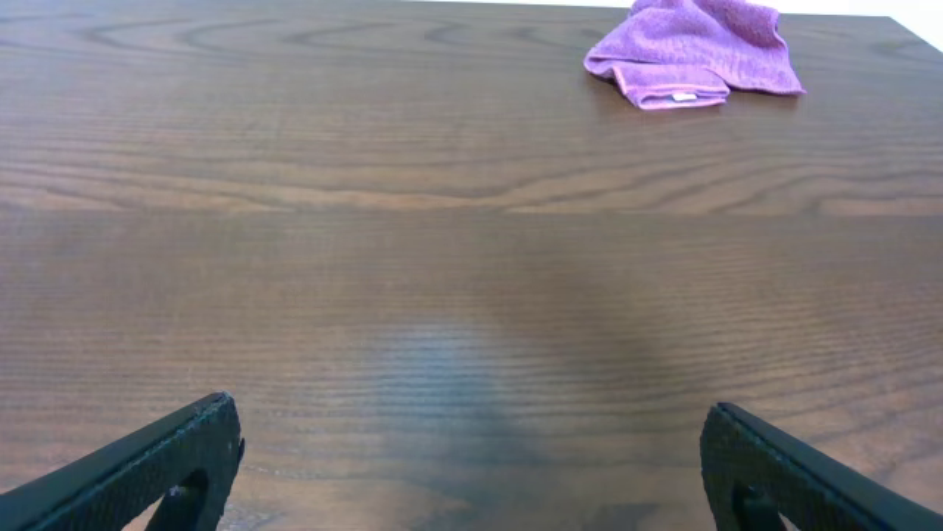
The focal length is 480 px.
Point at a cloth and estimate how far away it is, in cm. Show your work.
Pixel: (688, 46)
Endpoints: (588, 54), (787, 54)
Apparent size = 787 - 588 = 199 px
Physical size ~ 19.1 cm
Distance = focal length * physical size / apparent size = 480 * 19.1 / 199 = 46.1 cm
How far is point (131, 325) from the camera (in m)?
0.25
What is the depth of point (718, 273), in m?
0.29
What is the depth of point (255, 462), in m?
0.21
